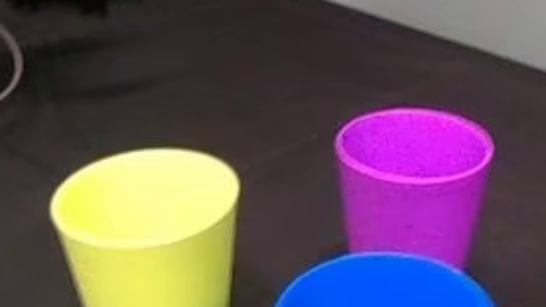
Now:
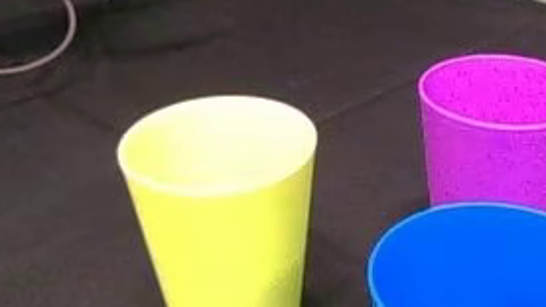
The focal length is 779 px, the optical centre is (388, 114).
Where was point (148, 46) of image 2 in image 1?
[94, 89]
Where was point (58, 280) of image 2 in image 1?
out of view
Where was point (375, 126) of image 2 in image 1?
[308, 170]
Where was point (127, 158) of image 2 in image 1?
[59, 211]
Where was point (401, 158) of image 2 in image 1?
[331, 201]
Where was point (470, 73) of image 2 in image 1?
[384, 129]
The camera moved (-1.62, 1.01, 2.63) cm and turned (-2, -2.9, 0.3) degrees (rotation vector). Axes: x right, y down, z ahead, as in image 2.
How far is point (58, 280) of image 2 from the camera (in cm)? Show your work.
Same point in image 1: out of view, so can't triangulate
Depth ≈ 31.2 cm
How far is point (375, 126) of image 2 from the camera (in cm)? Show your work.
Same point in image 1: (308, 170)
Lens distortion: small
With the camera's turn undone = (308, 170) rotated by (2, 2.9, -0.3) degrees = (348, 143)
Disparity in x = 348 - 375 = -27 px
Pixels from centre = 348 - 388 = -40 px
Depth = (focal length * move right - pixels from centre * move ahead) / disparity = (779 * (-1.62) - (-40) * 2.63) / (-27) = (-1261.98 - (-105.2)) / (-27) = -1156.78 / (-27) = 42.8 cm
